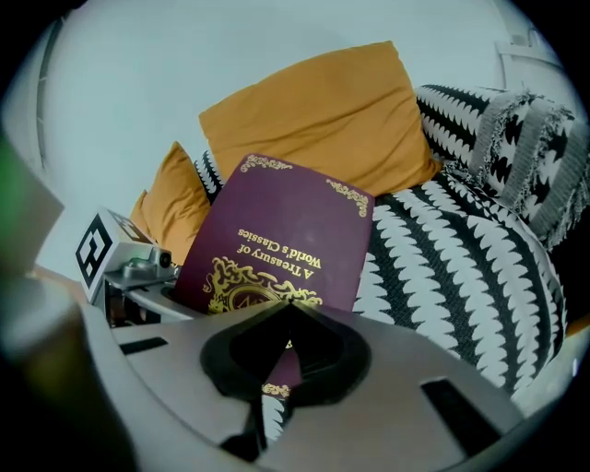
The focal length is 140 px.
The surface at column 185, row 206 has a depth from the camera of 32 centimeters.
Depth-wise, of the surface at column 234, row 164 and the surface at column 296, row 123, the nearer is the surface at column 296, row 123.
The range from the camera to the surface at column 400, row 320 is 12 centimeters.
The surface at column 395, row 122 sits 18 centimeters from the camera.
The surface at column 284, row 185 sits 13 centimeters from the camera.
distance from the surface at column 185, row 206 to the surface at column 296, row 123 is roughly 34 centimeters
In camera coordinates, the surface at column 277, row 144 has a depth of 24 centimeters.
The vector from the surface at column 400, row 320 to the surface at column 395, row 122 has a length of 32 centimeters.
